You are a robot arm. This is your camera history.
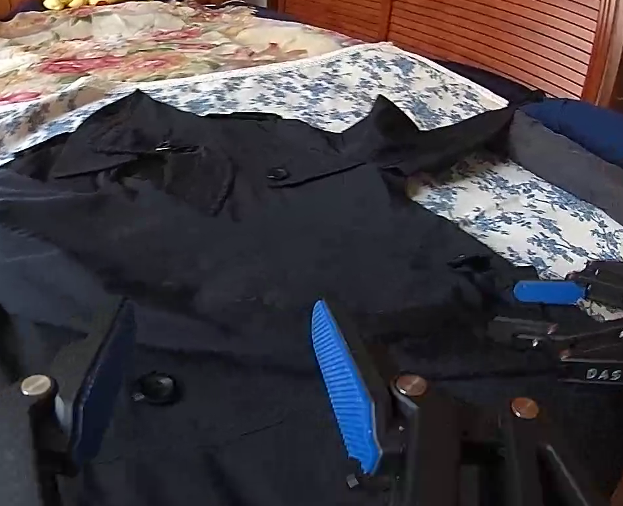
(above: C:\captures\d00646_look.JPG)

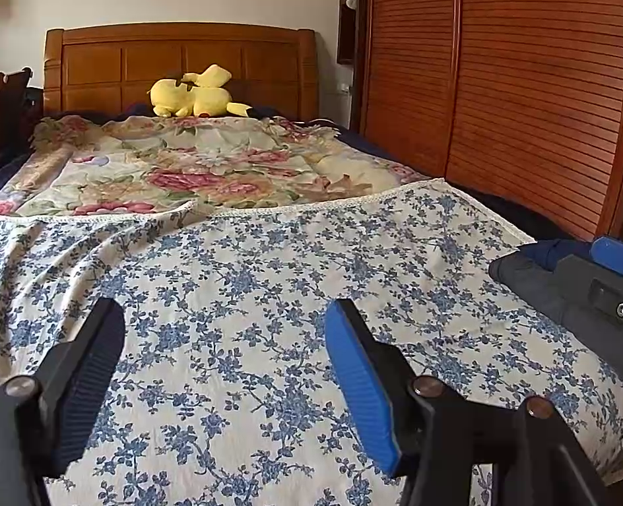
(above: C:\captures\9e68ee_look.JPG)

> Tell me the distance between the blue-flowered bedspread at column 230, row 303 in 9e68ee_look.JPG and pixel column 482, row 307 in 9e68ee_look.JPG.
43.4 centimeters
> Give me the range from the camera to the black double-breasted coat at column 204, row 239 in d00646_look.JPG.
33.5 centimeters
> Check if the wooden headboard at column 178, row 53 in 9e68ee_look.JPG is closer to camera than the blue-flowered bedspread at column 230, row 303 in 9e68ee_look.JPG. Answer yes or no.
no
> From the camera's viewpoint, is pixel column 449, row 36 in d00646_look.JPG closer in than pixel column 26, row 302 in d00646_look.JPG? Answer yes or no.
no
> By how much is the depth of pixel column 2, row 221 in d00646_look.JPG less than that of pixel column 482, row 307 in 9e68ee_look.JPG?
41.5 centimeters
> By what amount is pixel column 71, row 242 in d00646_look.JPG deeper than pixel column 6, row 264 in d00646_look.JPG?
4.8 centimeters
